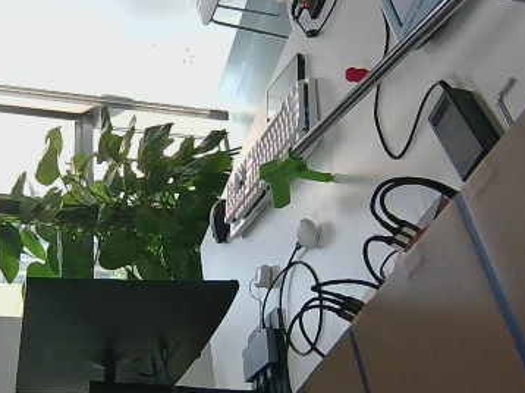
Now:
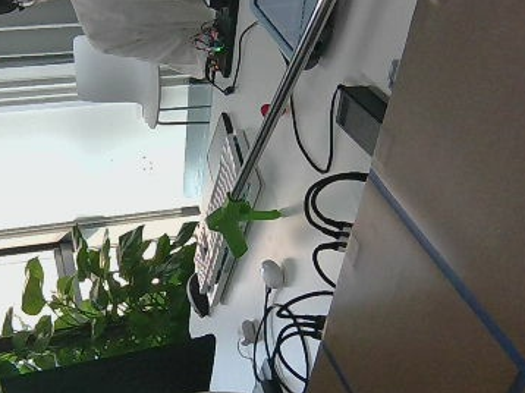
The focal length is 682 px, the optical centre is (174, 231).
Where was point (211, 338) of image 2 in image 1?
[235, 284]
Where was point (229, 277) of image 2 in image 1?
[258, 217]
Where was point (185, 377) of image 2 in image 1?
[199, 312]
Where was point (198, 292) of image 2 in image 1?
[222, 220]
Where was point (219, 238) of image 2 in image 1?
[260, 179]
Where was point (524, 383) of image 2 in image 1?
out of view
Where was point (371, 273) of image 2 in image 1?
[426, 290]
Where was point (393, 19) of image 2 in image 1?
out of view
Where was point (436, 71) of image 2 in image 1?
out of view
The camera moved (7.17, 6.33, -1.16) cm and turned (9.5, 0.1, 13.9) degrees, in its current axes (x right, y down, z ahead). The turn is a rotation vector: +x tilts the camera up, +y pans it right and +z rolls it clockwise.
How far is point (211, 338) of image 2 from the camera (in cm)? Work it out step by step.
Same point in image 1: (235, 284)
Lens distortion: small
Without the rotation = (235, 284) rotated by (-9.5, -0.1, -13.9) degrees = (260, 382)
Shift in x = 260 - 211 = 49 px
Pixels from centre = 260 - 174 = 86 px
Depth = (focal length × move right - pixels from centre × move ahead) / shift = (682 × 7.17 - 86 × (-1.16)) / 49 = (4889.94 - (-99.76)) / 49 = 4989.7 / 49 = 101.8 cm
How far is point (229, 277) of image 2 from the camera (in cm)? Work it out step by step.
Same point in image 1: (258, 217)
Lens distortion: small
Without the rotation = (258, 217) rotated by (-9.5, -0.1, -13.9) degrees = (265, 310)
Shift in x = 265 - 229 = 36 px
Pixels from centre = 265 - 174 = 91 px
Depth = (focal length × move right - pixels from centre × move ahead) / shift = (682 × 7.17 - 91 × (-1.16)) / 36 = (4889.94 - (-105.56)) / 36 = 4995.5 / 36 = 138.8 cm
